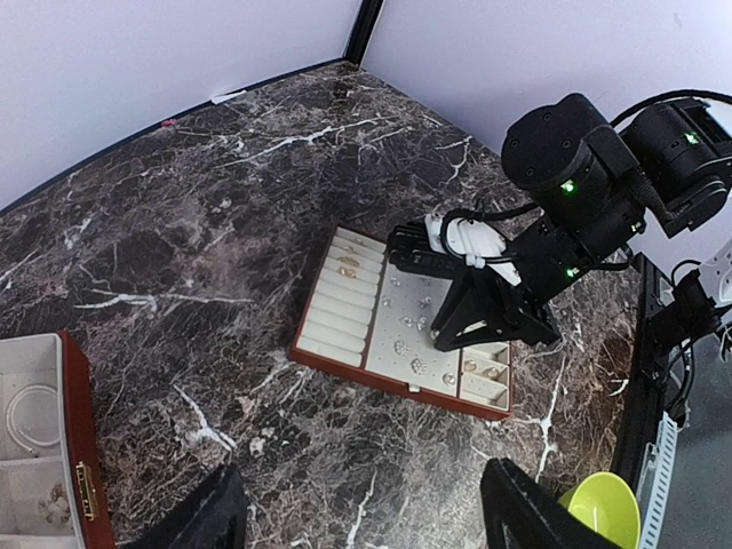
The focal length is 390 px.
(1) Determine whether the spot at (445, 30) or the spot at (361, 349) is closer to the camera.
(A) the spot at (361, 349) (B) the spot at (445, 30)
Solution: (A) the spot at (361, 349)
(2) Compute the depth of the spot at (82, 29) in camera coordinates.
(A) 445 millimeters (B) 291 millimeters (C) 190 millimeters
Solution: (B) 291 millimeters
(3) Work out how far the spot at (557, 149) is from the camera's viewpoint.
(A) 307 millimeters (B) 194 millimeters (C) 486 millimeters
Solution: (B) 194 millimeters
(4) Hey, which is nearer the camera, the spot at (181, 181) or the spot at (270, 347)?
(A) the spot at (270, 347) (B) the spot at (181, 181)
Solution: (A) the spot at (270, 347)
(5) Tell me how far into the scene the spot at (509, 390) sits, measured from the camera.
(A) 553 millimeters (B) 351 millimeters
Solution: (B) 351 millimeters
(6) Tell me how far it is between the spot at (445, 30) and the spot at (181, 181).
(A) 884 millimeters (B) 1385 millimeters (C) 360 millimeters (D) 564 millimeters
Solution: (D) 564 millimeters
